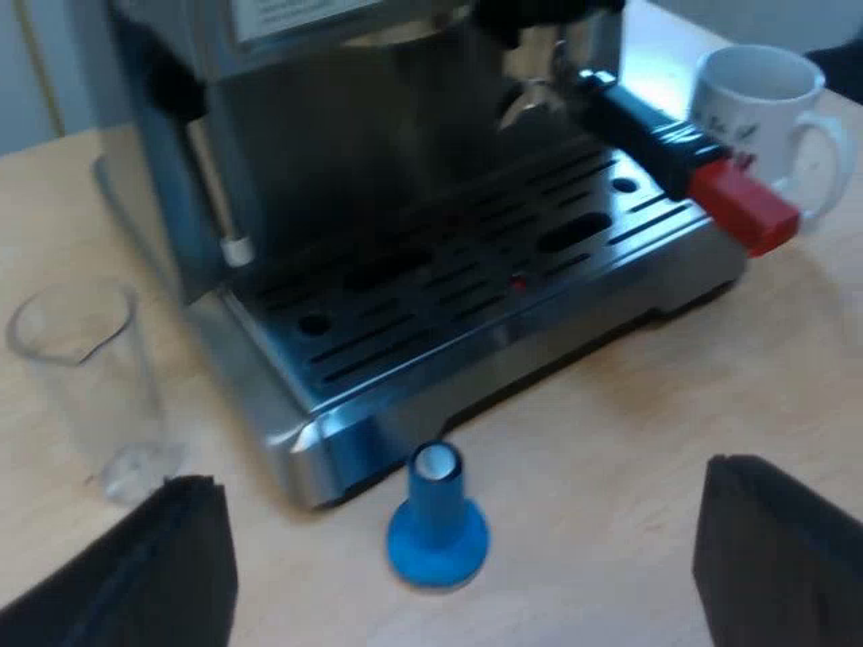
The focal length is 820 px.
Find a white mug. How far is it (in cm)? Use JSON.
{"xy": [762, 115], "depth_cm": 52.6}
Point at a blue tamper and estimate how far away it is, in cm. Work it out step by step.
Position in the image: (437, 526)
Edge pixels: (393, 514), (483, 514)
Span in pixels = 483 - 393 = 90 px
Physical span: about 4.4 cm
Depth = focal length * physical span / span in pixels = 820 * 4.4 / 90 = 40.1 cm
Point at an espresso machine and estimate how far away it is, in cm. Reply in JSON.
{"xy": [405, 175], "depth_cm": 49.1}
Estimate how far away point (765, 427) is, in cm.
45.6
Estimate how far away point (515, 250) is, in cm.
47.9
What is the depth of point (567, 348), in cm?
45.9
